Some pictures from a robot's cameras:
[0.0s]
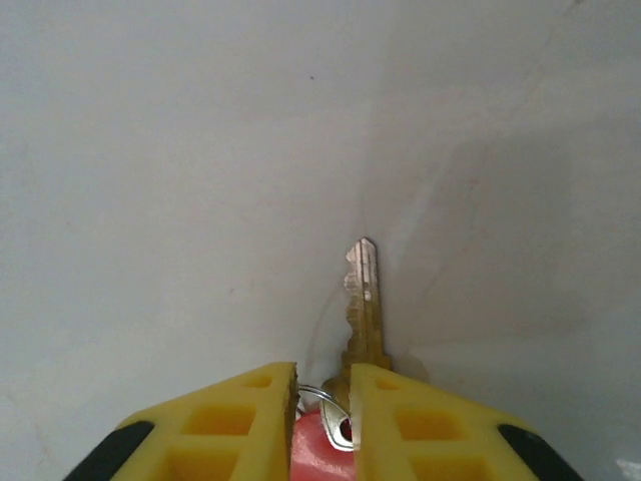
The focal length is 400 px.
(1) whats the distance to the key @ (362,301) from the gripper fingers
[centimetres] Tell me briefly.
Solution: Around 2.1 centimetres, I'd say.
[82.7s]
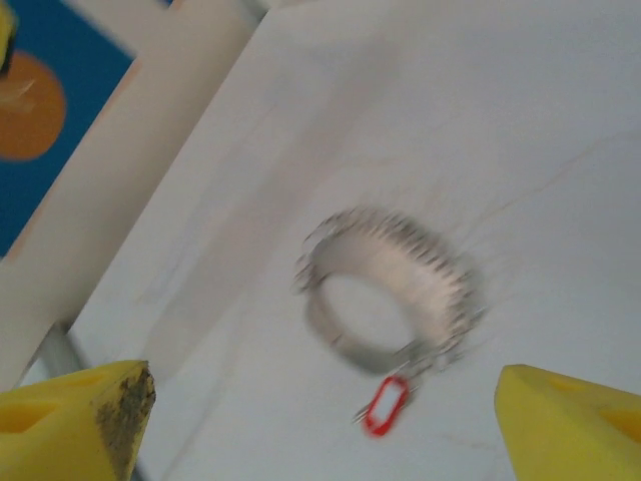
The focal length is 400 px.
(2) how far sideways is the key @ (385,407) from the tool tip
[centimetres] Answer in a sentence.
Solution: It's 4.9 centimetres to the right.
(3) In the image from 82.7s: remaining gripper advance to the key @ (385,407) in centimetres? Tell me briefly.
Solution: 14.5 centimetres in the pointing direction.
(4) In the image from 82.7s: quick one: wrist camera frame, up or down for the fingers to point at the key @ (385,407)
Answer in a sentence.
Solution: It has to go down to point at the key @ (385,407).
